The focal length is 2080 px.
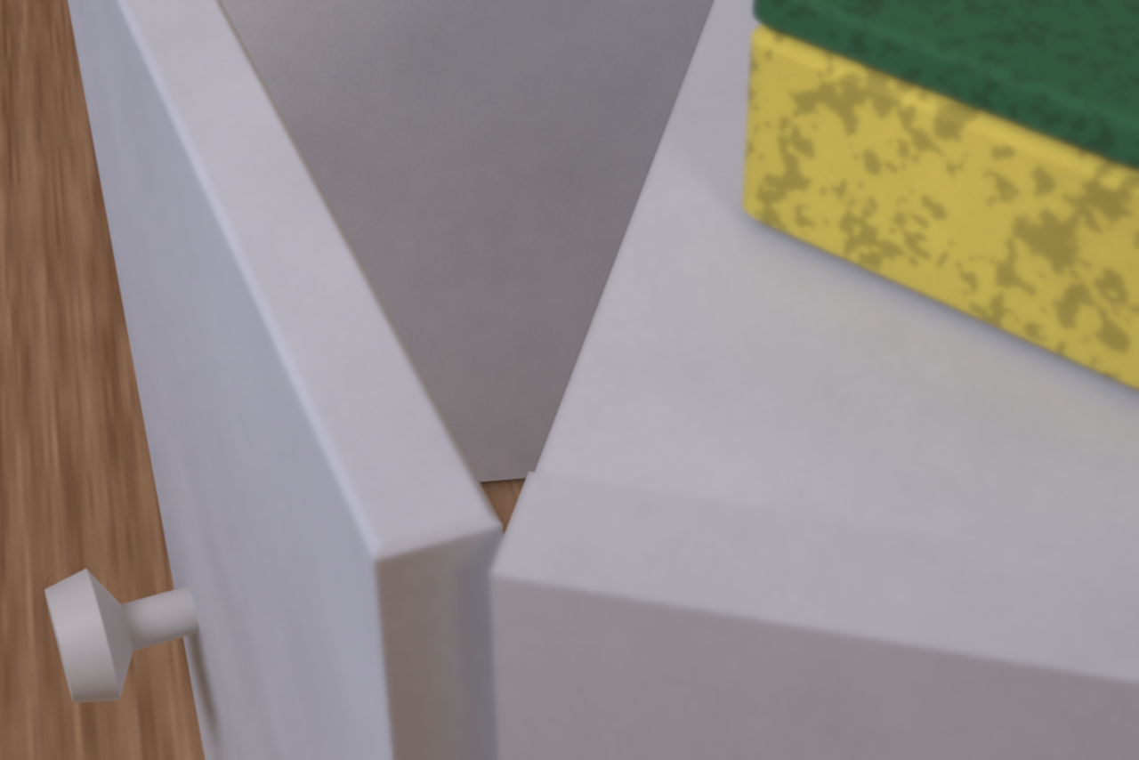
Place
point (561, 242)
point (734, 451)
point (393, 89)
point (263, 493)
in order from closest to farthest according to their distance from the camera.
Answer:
point (734, 451)
point (263, 493)
point (393, 89)
point (561, 242)

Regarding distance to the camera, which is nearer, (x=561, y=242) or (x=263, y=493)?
(x=263, y=493)

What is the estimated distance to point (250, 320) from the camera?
0.254m

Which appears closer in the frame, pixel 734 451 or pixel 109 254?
pixel 734 451

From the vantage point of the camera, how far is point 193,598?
42.6cm

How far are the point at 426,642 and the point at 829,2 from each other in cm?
8.3

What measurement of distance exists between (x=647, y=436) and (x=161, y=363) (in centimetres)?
16.7

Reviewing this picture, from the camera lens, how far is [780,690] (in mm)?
209

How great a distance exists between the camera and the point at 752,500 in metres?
0.218

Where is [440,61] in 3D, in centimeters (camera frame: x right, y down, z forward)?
(-3.7, -9.1, 59.6)

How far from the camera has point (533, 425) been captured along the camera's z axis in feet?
2.255

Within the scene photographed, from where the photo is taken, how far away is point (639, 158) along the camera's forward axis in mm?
626

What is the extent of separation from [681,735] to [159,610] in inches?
9.06

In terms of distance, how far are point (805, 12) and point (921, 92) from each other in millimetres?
16

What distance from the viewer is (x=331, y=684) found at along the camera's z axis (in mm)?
264

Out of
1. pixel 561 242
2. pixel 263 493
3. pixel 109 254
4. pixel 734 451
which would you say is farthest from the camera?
pixel 109 254

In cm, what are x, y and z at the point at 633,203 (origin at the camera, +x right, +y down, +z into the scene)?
(1.9, -5.4, 63.6)

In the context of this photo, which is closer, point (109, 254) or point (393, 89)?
point (393, 89)

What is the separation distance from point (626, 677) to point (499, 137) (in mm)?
415

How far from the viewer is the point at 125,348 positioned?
30.03 inches

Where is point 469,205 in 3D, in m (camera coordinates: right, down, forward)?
(-0.030, -0.053, 0.629)

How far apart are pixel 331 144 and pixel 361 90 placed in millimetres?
20

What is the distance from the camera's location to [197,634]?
0.436 m
